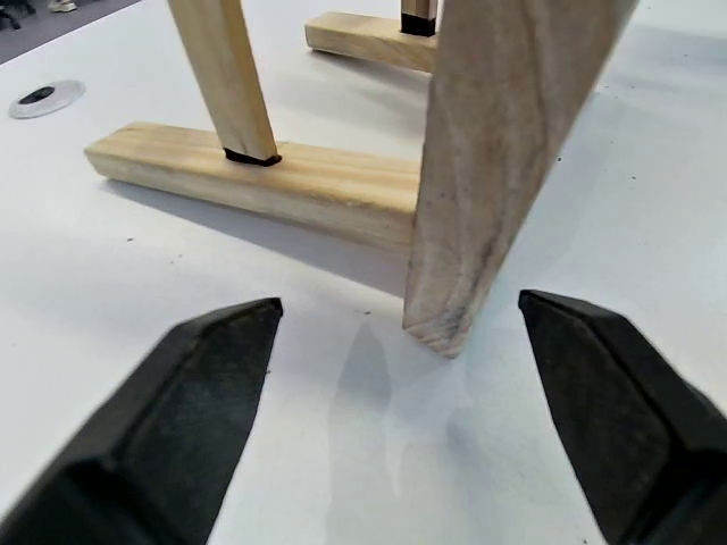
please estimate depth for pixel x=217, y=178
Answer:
Around 18.6 cm.
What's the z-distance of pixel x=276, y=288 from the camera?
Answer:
Estimated at 17.0 cm.
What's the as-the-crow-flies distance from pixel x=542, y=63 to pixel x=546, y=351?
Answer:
~6.6 cm
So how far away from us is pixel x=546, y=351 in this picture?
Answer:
Estimated at 8.6 cm.
